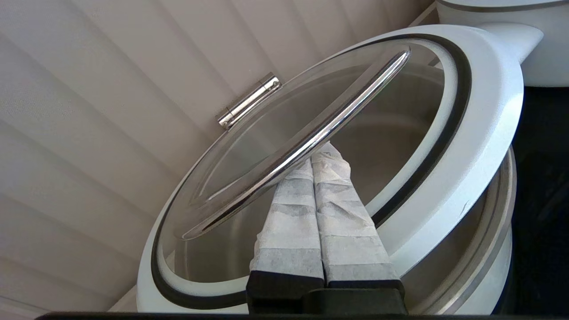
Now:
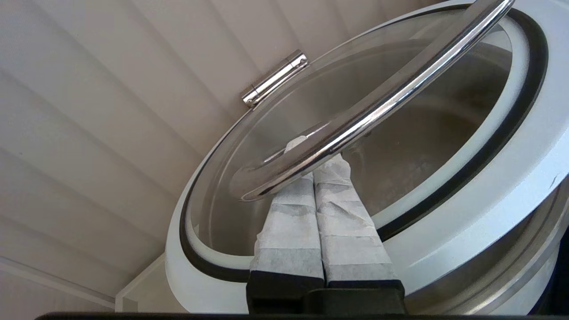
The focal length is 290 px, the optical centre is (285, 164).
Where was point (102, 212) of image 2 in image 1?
[81, 237]
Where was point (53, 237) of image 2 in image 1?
[29, 265]
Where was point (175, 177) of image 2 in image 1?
[154, 200]
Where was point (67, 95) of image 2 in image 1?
[42, 124]
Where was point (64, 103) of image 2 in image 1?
[39, 132]
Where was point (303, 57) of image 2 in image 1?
[275, 79]
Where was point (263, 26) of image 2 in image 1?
[237, 52]
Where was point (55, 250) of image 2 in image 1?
[32, 278]
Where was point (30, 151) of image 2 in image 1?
[4, 181]
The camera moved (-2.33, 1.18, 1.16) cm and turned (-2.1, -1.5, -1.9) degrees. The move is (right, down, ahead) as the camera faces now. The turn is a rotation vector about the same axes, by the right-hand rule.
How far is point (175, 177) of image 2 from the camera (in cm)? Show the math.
Match in image 1: (154, 200)
Lens distortion: small
With the camera's turn undone = (154, 200) rotated by (2.1, 1.5, 1.9) degrees = (163, 185)
Shift in x = 163 - 175 = -12 px
Pixels from centre = 163 - 285 = -122 px
Depth = (focal length · move right - pixels from centre · move ahead) / shift = (290 · (-2.33) - (-122) · 1.16) / (-12) = (-675.7 - (-141.52)) / (-12) = -534.18 / (-12) = 44.5 cm
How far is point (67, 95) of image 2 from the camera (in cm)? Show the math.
Match in image 1: (42, 124)
Lens distortion: small
With the camera's turn undone = (42, 124) rotated by (2.1, 1.5, 1.9) degrees = (55, 106)
Shift in x = 55 - 67 = -12 px
Pixels from centre = 55 - 285 = -230 px
Depth = (focal length · move right - pixels from centre · move ahead) / shift = (290 · (-2.33) - (-230) · 1.16) / (-12) = (-675.7 - (-266.8)) / (-12) = -408.9 / (-12) = 34.1 cm
